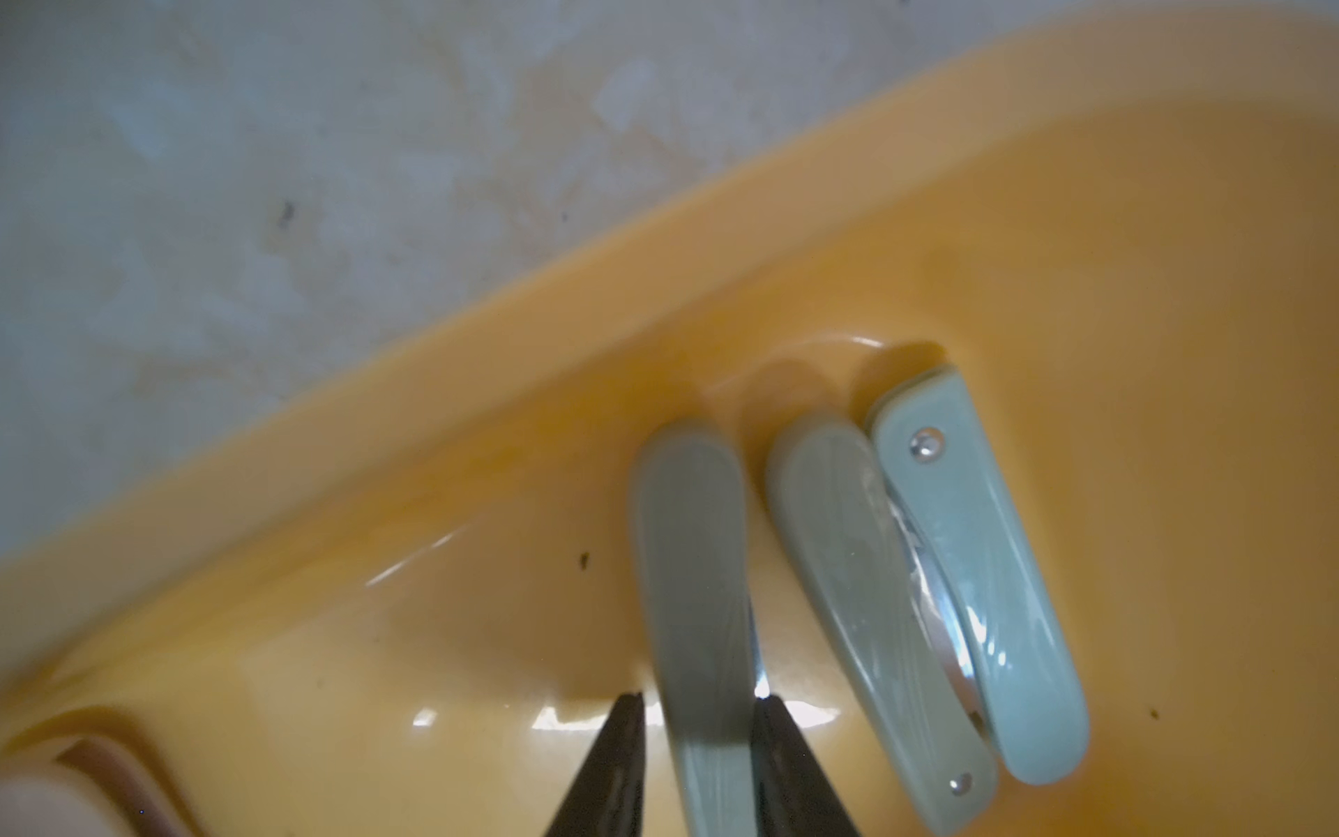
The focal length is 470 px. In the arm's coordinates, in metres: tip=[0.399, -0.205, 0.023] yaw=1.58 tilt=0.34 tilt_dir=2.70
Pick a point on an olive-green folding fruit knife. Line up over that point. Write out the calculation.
Olive-green folding fruit knife: at (695, 581)
Going straight down, the gripper lands at: (681, 700)
Offset right in the image ≈ 0.001 m
Offset up in the image ≈ 0.029 m
Image right, in the arm's axes = (cos(yaw), sin(yaw)) = (cos(1.58), sin(1.58)) = (-0.009, 1.000)
Image up, in the arm's axes = (-sin(yaw), cos(yaw)) = (-1.000, -0.009)
Move = offset right * image right + offset up * image up = 0.001 * (-0.009, 1.000) + 0.029 * (-1.000, -0.009) = (-0.029, 0.001) m
New position = tip + move = (0.399, -0.205) + (-0.029, 0.001) = (0.370, -0.204) m
Distance to move = sqrt((-0.029)^2 + 0.001^2) = 0.029 m
Lined up before the move (within 0.02 m)? 0.029 >= 0.02, so no
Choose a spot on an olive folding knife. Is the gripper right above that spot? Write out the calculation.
Olive folding knife: at (863, 595)
Going straight down, the gripper lands at: (681, 700)
Offset right in the image ≈ 0.037 m
Offset up in the image ≈ 0.020 m
Image right, in the arm's axes = (cos(yaw), sin(yaw)) = (cos(1.58), sin(1.58)) = (-0.009, 1.000)
Image up, in the arm's axes = (-sin(yaw), cos(yaw)) = (-1.000, -0.009)
Move = offset right * image right + offset up * image up = 0.037 * (-0.009, 1.000) + 0.020 * (-1.000, -0.009) = (-0.020, 0.037) m
New position = tip + move = (0.399, -0.205) + (-0.020, 0.037) = (0.379, -0.168) m
Distance to move = sqrt((-0.020)^2 + 0.037^2) = 0.042 m
Lined up (within 0.02 m)? 0.042 >= 0.02, so no
